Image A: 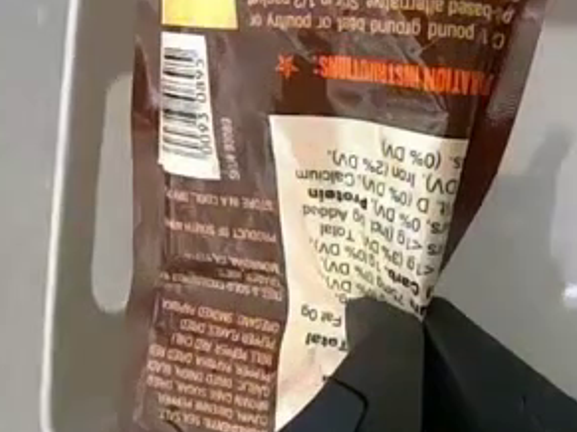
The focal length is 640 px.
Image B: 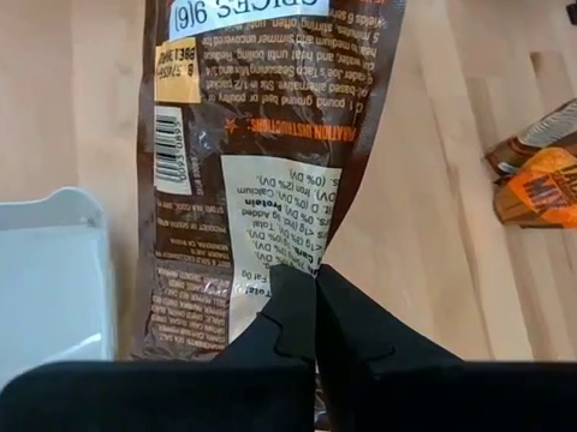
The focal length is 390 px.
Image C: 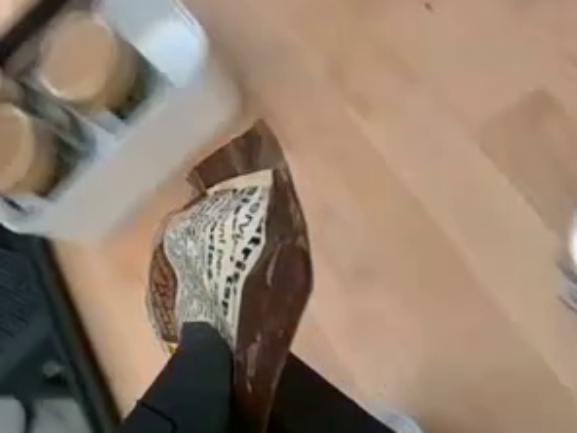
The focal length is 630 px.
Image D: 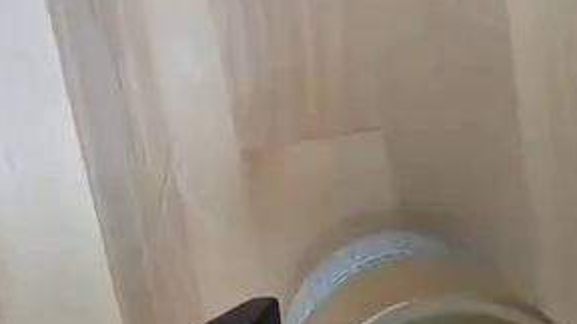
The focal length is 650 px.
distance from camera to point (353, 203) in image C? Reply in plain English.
Along the camera's viewing axis, point (353, 203) in image C is 16.8 in out.
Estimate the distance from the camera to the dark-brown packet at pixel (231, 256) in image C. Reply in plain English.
In camera coordinates, the dark-brown packet at pixel (231, 256) in image C has a depth of 3.9 in.
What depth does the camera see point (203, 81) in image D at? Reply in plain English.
Point (203, 81) in image D has a depth from the camera of 8.4 in.
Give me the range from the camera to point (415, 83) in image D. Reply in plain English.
The estimated depth of point (415, 83) in image D from the camera is 8.3 in.
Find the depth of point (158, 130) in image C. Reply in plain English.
Point (158, 130) in image C has a depth from the camera of 16.3 in.
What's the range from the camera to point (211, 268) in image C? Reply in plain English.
Measured from the camera, point (211, 268) in image C is 4.1 in away.
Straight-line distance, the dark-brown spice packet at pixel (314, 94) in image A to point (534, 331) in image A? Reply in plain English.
Going straight from the dark-brown spice packet at pixel (314, 94) in image A to point (534, 331) in image A covers 4.9 in.
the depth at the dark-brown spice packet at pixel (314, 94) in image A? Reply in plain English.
The z-distance from the camera to the dark-brown spice packet at pixel (314, 94) in image A is 3.7 in.
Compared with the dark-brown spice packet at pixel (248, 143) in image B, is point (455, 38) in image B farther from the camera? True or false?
true
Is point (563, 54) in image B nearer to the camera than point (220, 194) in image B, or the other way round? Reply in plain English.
Between point (220, 194) in image B and point (563, 54) in image B, the lens is nearest to point (220, 194) in image B.
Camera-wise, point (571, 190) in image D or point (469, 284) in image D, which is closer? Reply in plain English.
Looking at point (571, 190) in image D and point (469, 284) in image D, the camera sits closer to point (469, 284) in image D.
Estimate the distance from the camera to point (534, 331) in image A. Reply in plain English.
Relative to the camera, point (534, 331) in image A sits at a depth of 7.3 in.
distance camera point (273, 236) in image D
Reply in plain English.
Point (273, 236) in image D appears at a camera distance of 8.5 in.
